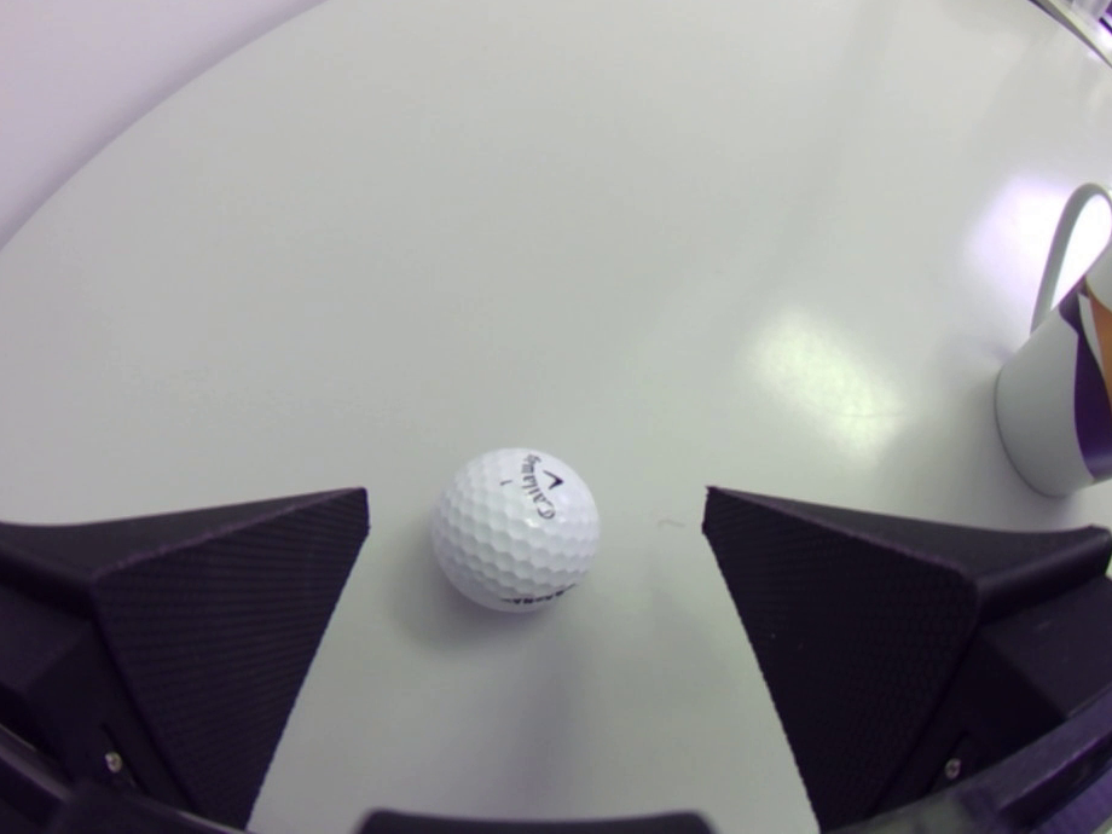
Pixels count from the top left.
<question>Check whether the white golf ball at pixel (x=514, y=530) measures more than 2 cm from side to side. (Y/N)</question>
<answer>Y</answer>
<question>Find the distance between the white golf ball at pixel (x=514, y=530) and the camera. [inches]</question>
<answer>about 4.8 in</answer>
